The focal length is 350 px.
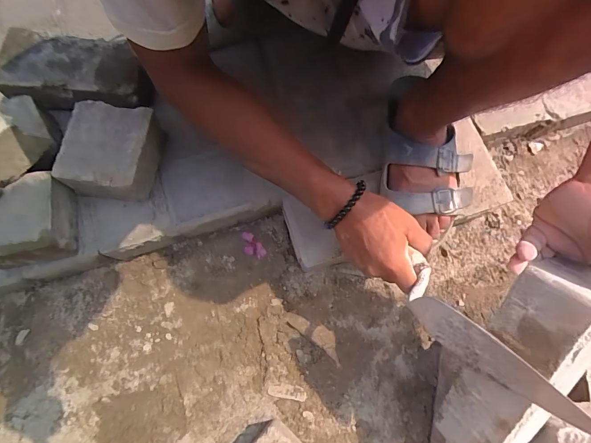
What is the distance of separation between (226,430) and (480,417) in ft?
1.048

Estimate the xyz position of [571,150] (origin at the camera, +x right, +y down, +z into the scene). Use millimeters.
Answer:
(469, -121, 595)

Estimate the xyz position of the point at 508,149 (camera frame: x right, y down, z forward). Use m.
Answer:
(0.356, -0.121, 0.585)

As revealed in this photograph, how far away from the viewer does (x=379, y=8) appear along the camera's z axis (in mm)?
363

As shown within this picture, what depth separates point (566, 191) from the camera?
286mm

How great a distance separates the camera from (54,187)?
1.452ft

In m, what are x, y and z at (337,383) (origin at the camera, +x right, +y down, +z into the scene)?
(0.060, 0.229, 0.494)

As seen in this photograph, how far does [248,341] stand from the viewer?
0.508 meters

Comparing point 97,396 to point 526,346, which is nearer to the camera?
point 526,346

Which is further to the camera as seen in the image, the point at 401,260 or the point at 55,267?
the point at 55,267

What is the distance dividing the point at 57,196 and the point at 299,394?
41.4 centimetres

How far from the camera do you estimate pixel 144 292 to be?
524mm

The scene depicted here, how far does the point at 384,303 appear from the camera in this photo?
0.525m

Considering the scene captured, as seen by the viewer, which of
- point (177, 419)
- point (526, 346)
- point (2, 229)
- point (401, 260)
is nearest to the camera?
point (526, 346)

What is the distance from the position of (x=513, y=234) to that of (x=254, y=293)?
410 millimetres

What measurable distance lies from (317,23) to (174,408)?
0.554 m

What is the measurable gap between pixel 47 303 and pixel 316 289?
0.393 metres

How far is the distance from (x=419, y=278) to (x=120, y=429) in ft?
1.459

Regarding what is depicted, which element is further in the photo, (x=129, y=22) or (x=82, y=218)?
(x=82, y=218)

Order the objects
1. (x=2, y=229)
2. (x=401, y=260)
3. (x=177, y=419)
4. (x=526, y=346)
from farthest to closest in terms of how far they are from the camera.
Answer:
1. (x=177, y=419)
2. (x=2, y=229)
3. (x=401, y=260)
4. (x=526, y=346)

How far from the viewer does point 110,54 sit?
50.0 centimetres

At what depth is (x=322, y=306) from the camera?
1.703ft

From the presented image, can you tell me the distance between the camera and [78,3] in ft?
2.008
